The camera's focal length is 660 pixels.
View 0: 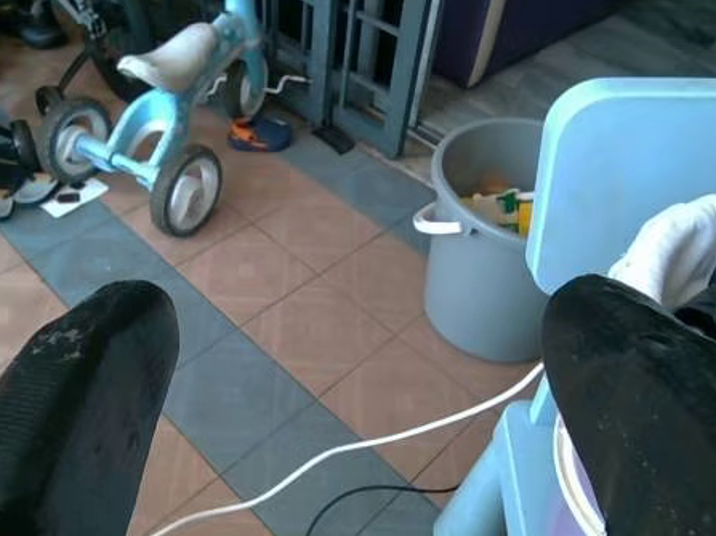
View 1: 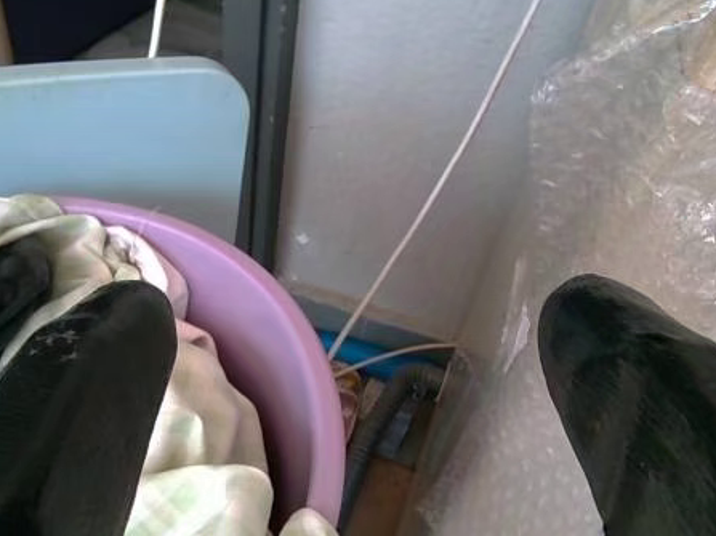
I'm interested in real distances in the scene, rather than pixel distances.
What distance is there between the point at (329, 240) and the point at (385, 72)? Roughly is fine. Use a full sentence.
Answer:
The point at (329, 240) and the point at (385, 72) sit about 28 cm from each other.
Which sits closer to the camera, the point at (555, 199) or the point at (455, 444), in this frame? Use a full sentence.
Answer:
In the comparison between the point at (555, 199) and the point at (455, 444), the closer to the camera is the point at (555, 199).
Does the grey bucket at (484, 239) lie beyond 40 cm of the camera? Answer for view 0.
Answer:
yep
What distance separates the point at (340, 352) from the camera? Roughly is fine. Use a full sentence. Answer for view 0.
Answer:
The distance between the lens and the point at (340, 352) is 109 cm.
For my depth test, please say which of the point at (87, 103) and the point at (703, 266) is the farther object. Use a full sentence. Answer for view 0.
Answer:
Between the point at (87, 103) and the point at (703, 266), the one lying at greater depth is the point at (87, 103).
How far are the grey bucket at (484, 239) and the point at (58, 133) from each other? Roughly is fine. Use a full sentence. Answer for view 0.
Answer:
The grey bucket at (484, 239) and the point at (58, 133) are 84 cm apart.
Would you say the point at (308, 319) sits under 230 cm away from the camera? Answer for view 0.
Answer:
yep
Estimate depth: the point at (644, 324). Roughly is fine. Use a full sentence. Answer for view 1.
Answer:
Relative to the camera, the point at (644, 324) sits at a depth of 8 cm.
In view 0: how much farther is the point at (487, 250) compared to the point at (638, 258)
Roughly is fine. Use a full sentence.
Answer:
The point at (487, 250) is farther from the camera than the point at (638, 258) by 52 cm.
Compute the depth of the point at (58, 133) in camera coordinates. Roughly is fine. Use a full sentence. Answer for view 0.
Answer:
Looking through the camera, the point at (58, 133) is about 122 cm away.
